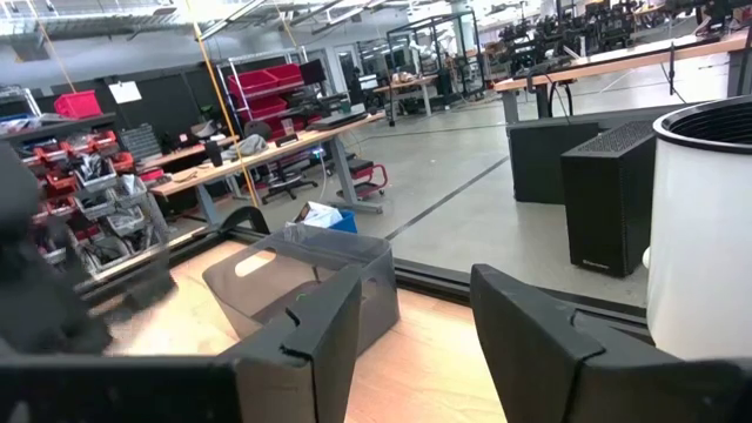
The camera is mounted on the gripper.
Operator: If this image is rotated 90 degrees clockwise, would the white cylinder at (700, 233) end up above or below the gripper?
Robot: Below.
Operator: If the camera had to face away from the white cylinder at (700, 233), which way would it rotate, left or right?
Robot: Left.
